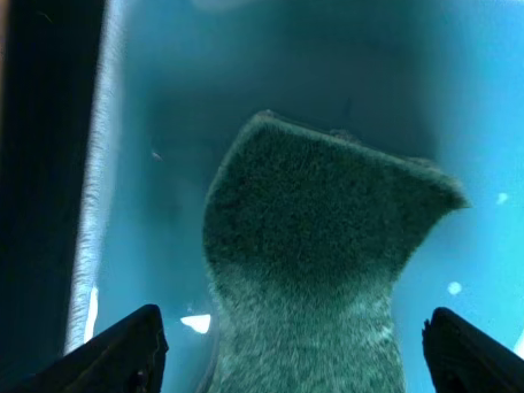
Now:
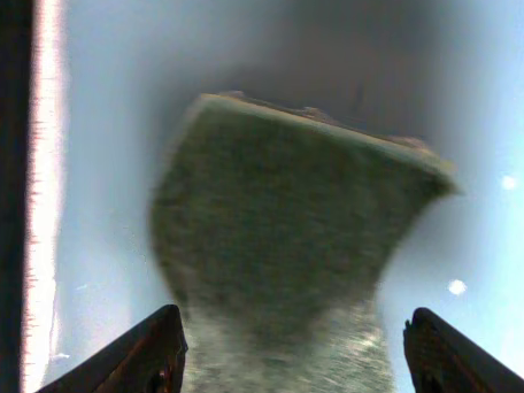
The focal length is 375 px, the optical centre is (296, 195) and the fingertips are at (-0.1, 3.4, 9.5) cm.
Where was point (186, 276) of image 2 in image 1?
[233, 272]
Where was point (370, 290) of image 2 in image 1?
[389, 288]
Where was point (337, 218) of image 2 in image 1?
[367, 225]
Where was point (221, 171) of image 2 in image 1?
[270, 182]
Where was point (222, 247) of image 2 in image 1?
[267, 247]
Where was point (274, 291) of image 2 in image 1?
[309, 286]
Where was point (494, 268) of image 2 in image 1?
[487, 272]
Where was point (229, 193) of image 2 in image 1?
[276, 201]
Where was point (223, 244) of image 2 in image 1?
[268, 244]
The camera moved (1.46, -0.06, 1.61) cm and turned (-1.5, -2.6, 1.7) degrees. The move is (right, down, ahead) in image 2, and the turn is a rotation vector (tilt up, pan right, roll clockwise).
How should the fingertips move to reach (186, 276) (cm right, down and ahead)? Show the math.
In image 1: (233, 272)
Lens distortion: small
Corrected for the turn = (233, 272) rotated by (1.5, 2.6, -1.7) degrees = (253, 263)
Disparity in x = 253 - 186 = 67 px
Pixels from centre = 253 - 296 = -43 px
Depth = (focal length · move right - pixels from centre · move ahead) / disparity = (375 · 1.46 - (-43) · 1.61) / 67 = (547.5 - (-69.23)) / 67 = 616.73 / 67 = 9.2 cm
Right of the camera = (x - centre x) · depth / focal length = (186 - 296) · 9.2 / 375 = -2.7 cm
Down from the camera = (y - centre y) · depth / focal length = (276 - 195) · 9.2 / 375 = 2.0 cm
Offset = (right, down, depth) - fingertips = (-2.7, 2.0, 9.2) - (-0.1, 3.4, 9.5) = (-2.6, -1.4, -0.3) cm
Between the fingers? maybe
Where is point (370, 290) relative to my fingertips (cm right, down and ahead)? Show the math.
In image 1: (389, 288)
Lens distortion: small
Corrected for the turn = (389, 288) rotated by (1.5, 2.6, -1.7) degrees = (409, 276)
Disparity in x = 409 - 370 = 39 px
Pixels from centre = 409 - 296 = 113 px
Depth = (focal length · move right - pixels from centre · move ahead) / disparity = (375 · 1.46 - 113 · 1.61) / 39 = (547.5 - 181.93) / 39 = 365.57 / 39 = 9.4 cm
Right of the camera = (x - centre x) · depth / focal length = (370 - 296) · 9.4 / 375 = 1.9 cm
Down from the camera = (y - centre y) · depth / focal length = (290 - 195) · 9.4 / 375 = 2.4 cm
Offset = (right, down, depth) - fingertips = (1.9, 2.4, 9.4) - (-0.1, 3.4, 9.5) = (2.0, -1.0, -0.1) cm
Between the fingers? yes
